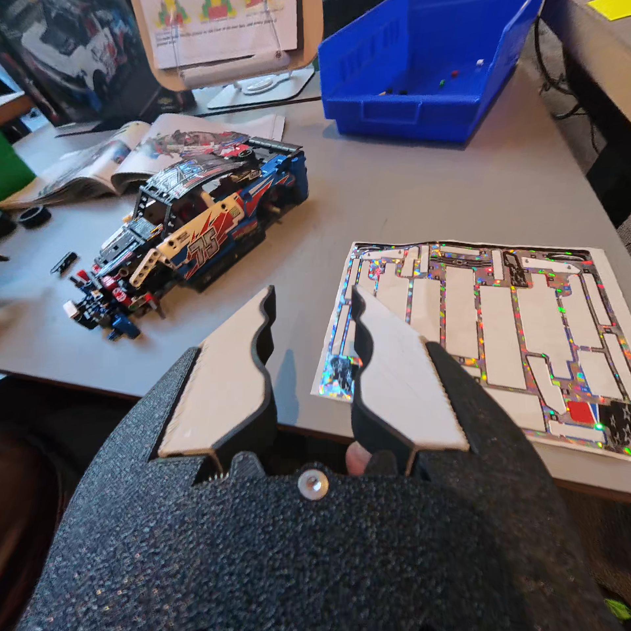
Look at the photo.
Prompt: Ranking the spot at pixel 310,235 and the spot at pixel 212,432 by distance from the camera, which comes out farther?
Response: The spot at pixel 310,235, I'd say.

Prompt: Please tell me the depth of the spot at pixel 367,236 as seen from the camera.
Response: Around 27 centimeters.

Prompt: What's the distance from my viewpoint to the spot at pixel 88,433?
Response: The depth is 30 centimeters.

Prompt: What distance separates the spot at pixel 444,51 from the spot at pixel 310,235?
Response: Around 48 centimeters.

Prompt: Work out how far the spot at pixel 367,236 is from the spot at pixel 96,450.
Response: Roughly 37 centimeters.

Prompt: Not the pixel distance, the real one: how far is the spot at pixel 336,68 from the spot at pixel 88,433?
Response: I get 56 centimeters.

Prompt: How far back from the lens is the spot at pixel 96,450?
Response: It's 28 centimeters away.

